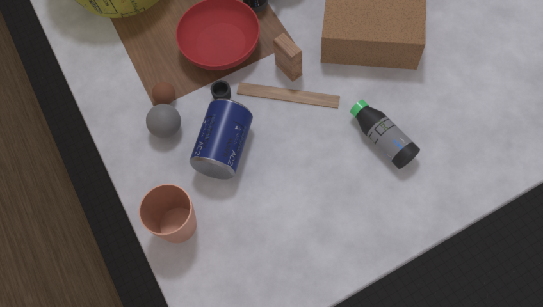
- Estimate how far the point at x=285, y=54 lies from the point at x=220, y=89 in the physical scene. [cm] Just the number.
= 13.4
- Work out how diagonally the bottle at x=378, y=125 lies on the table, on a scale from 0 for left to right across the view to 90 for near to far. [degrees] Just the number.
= 52
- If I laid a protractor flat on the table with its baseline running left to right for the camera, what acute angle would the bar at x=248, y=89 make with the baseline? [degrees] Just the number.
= 11
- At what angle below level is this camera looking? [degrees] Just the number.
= 66
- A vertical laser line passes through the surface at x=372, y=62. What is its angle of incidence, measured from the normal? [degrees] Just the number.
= 90
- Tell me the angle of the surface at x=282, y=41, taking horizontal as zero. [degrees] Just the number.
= 0
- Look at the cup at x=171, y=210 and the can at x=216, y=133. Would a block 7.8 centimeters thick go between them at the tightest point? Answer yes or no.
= no
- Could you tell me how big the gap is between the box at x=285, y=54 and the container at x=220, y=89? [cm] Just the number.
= 9.3
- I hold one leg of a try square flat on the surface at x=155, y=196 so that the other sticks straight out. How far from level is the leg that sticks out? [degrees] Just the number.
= 5
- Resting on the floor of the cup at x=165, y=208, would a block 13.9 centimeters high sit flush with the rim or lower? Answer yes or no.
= no
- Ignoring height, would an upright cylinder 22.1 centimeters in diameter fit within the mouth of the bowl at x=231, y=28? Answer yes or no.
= no
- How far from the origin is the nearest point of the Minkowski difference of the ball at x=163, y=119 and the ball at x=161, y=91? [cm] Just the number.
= 1.0
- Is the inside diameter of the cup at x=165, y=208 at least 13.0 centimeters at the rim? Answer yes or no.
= no
